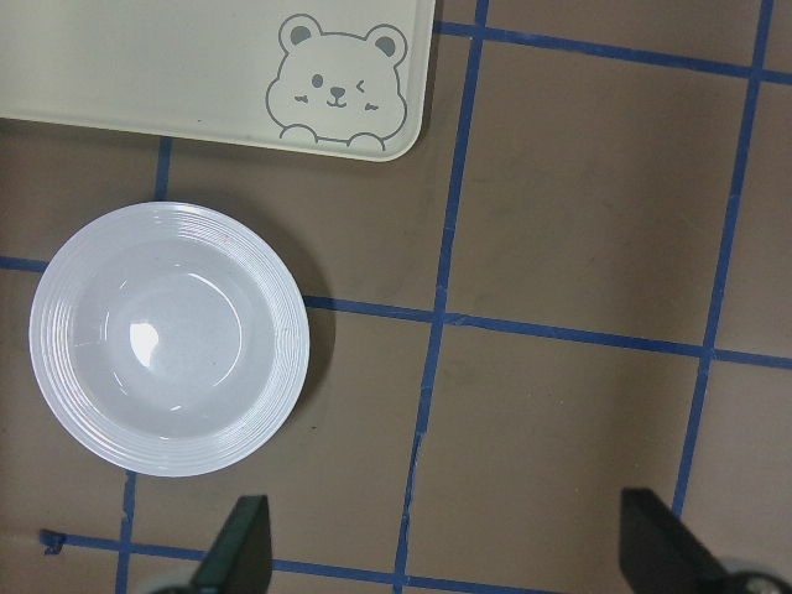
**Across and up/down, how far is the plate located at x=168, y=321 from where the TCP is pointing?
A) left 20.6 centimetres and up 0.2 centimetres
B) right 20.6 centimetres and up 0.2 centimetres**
A

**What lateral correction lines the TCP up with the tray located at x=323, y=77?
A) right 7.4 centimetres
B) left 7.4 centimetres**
B

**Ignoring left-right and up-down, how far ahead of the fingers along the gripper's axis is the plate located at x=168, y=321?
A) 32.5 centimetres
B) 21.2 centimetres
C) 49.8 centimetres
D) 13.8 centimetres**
A

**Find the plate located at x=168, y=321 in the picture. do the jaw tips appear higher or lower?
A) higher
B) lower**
B

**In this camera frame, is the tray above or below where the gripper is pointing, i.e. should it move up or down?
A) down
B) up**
B

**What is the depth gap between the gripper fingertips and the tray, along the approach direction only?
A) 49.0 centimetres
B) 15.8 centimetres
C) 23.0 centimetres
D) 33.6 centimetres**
D

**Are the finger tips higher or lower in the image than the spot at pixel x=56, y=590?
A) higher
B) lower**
A

